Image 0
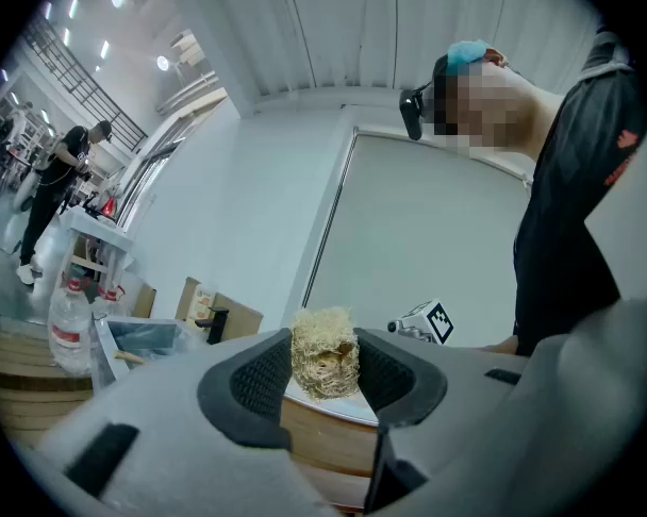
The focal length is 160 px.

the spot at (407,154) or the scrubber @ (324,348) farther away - The spot at (407,154).
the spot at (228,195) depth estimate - 999 mm.
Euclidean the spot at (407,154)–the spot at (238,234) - 1396 mm.
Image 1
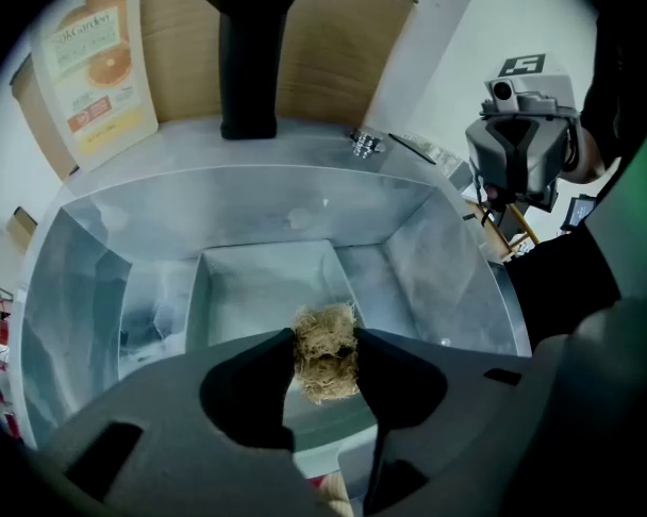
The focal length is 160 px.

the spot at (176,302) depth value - 149 mm.
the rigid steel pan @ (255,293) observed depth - 180 mm.
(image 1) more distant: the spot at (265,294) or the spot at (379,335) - The spot at (265,294).
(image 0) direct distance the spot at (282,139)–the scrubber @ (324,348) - 1471 mm.
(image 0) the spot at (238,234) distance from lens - 871 mm.
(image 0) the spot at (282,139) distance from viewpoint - 1095 mm.
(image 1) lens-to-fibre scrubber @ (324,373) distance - 79 mm.
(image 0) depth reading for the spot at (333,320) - 101 mm.
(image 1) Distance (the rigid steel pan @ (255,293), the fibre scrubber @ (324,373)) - 131 mm.
